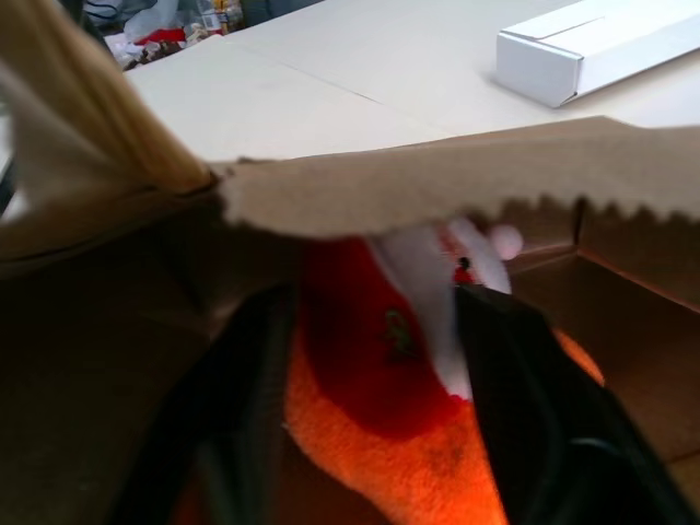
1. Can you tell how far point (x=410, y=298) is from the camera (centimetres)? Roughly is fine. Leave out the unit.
11
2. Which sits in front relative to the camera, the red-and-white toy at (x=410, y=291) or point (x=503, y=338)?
point (x=503, y=338)
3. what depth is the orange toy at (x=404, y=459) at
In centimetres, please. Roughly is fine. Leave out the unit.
10
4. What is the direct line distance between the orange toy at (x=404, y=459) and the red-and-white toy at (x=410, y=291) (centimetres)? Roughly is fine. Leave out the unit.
4
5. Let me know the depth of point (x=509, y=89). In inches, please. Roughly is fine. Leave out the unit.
14
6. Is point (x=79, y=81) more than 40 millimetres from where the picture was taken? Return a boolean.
True
